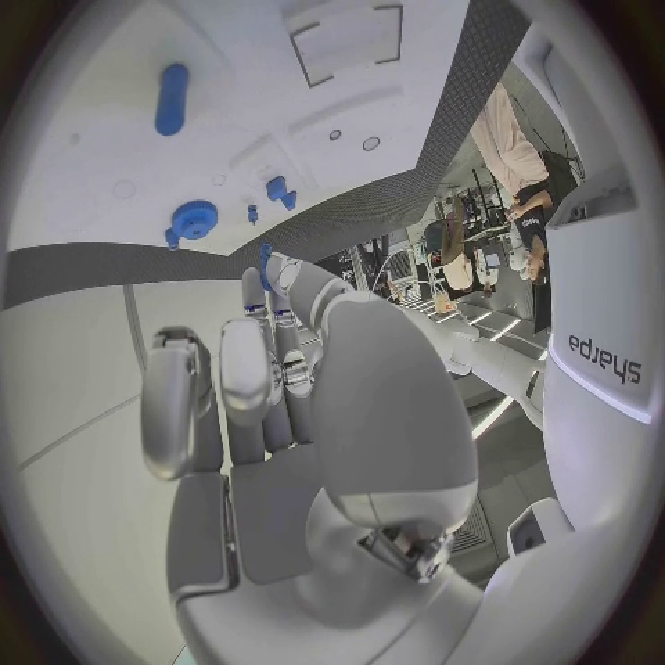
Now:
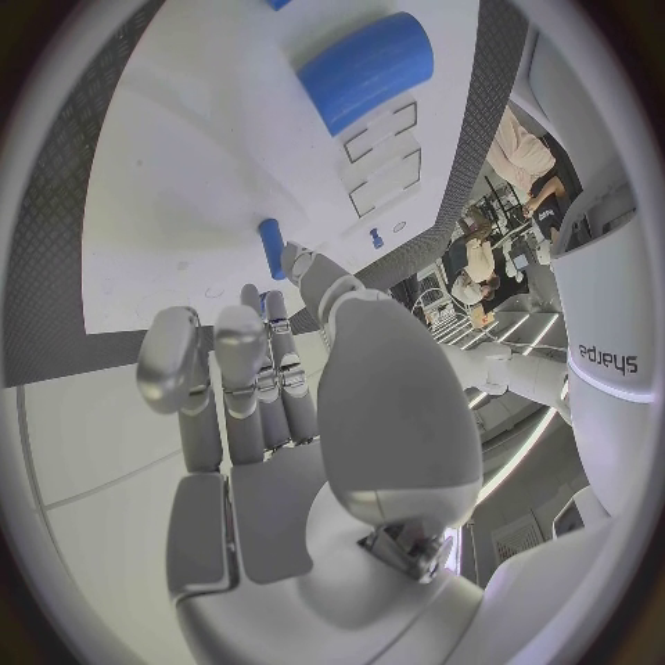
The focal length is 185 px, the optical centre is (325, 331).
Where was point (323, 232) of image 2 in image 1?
[276, 125]
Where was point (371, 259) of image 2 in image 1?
[334, 189]
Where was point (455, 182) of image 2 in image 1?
[442, 121]
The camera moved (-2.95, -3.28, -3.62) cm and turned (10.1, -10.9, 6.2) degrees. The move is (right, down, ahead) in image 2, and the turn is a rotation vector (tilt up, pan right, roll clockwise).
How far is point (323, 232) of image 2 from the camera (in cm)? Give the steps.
Match in image 1: (276, 125)
Lens distortion: too large to triangulate
Estimated depth: about 19.1 cm
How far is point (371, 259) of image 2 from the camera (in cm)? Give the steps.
Match in image 1: (334, 189)
Lens distortion: too large to triangulate
Estimated depth: about 32.1 cm
